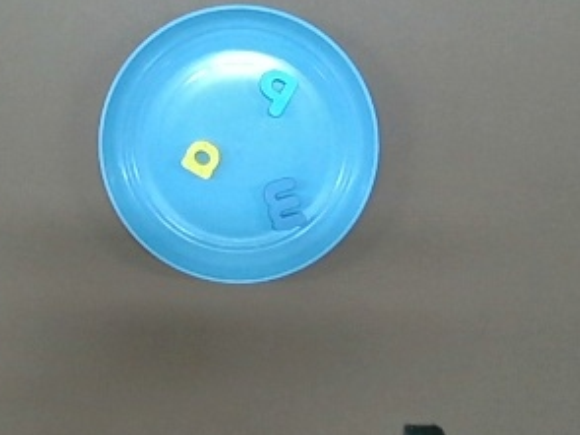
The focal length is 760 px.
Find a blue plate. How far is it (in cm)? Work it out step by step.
Location: (236, 121)
Edge pixels: (99, 144), (378, 144)
Apparent span = 378 − 99 = 279 px
Physical span ≈ 19.9 cm
Distance from the camera = focal length × physical span ÷ apparent span = 760 × 19.9 ÷ 279 = 54.2 cm
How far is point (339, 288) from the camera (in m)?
0.578
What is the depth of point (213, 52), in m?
0.552
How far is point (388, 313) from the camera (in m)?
0.580
